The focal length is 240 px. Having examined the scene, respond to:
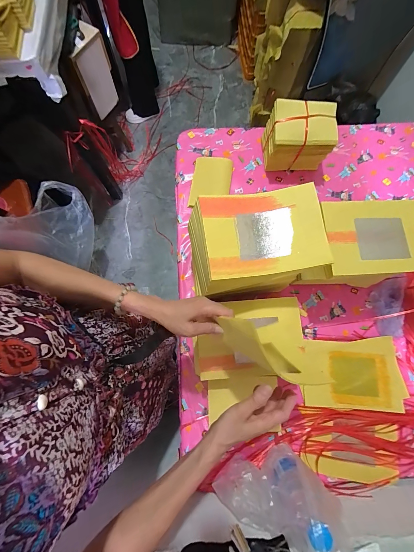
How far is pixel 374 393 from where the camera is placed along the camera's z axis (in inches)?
23.36

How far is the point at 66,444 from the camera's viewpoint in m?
0.218

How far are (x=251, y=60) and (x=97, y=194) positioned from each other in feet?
4.295

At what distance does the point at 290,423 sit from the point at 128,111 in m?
1.859

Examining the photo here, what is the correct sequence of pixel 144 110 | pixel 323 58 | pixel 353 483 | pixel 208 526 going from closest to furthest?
pixel 208 526
pixel 353 483
pixel 323 58
pixel 144 110

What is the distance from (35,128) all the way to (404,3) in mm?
1945

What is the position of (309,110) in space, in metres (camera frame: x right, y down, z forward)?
(0.260, -0.422, 0.611)

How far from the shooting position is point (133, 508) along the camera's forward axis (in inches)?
12.95

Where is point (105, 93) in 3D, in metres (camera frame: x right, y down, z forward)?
(-0.512, -0.918, 1.210)

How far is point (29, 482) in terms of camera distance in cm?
18.2

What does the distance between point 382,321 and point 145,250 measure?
1206 millimetres

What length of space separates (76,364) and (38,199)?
0.878 metres

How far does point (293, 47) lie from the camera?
1.115 metres

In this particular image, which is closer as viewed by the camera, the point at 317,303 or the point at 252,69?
the point at 317,303

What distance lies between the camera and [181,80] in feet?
5.448

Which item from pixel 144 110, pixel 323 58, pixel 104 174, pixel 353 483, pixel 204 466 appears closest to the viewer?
pixel 204 466

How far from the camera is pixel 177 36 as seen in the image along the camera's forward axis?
1.699 m

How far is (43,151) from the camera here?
168.9 centimetres

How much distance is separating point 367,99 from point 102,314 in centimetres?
133.2

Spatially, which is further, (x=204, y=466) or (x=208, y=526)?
(x=208, y=526)

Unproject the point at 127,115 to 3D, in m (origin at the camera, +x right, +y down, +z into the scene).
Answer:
(-0.519, -1.045, 1.569)

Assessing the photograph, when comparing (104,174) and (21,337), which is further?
(104,174)

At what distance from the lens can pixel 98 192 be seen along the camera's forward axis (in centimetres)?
142.0
